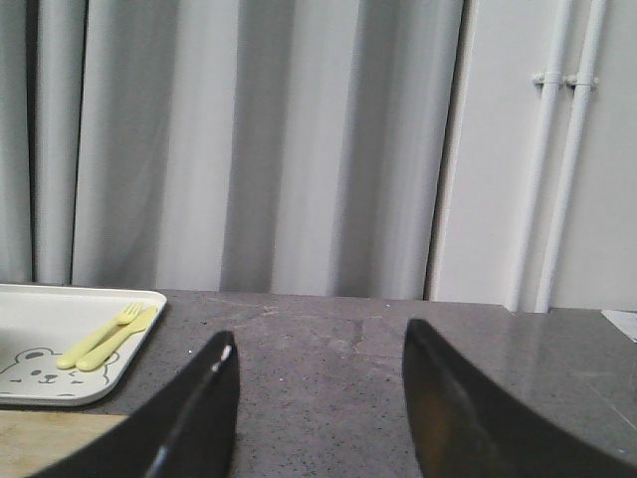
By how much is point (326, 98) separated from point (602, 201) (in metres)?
0.448

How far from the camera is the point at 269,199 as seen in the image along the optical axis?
0.784m

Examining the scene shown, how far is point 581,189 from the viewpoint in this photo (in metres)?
0.746

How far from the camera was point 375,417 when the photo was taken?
1.543 ft

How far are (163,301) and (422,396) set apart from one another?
24.87 inches

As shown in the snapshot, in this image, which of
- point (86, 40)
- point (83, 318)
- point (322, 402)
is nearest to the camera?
point (322, 402)

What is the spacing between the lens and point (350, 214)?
766mm

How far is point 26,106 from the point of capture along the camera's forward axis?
0.698m

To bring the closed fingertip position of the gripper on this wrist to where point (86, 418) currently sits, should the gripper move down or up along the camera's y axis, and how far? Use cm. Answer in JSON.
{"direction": "down", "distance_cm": 12.6}

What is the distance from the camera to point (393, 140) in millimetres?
755

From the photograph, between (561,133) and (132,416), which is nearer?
(132,416)

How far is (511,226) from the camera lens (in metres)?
0.762

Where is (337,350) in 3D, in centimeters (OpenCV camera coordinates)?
(2.7, 14.9, 59.9)

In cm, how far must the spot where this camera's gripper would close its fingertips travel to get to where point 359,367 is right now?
46.4

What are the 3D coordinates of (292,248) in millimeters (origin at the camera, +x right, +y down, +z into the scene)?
(-38, 34, 793)

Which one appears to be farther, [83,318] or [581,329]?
[581,329]

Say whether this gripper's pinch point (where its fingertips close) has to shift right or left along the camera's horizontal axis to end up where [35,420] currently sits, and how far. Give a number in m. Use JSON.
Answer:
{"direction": "left", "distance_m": 0.231}

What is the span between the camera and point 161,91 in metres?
0.746

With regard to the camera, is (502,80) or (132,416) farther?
(502,80)

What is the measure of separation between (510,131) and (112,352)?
2.008ft

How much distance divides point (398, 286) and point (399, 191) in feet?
0.502

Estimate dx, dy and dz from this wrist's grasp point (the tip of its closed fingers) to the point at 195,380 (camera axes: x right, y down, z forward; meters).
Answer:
(-0.025, -0.004, -0.028)

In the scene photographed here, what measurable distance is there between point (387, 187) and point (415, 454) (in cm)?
68.9

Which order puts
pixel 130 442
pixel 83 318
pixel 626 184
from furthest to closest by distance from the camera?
pixel 626 184, pixel 83 318, pixel 130 442

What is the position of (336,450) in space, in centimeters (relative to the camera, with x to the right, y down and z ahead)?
(1.8, 19.0, 42.1)

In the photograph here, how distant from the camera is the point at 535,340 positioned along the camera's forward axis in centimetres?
66.9

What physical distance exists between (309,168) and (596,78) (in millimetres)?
433
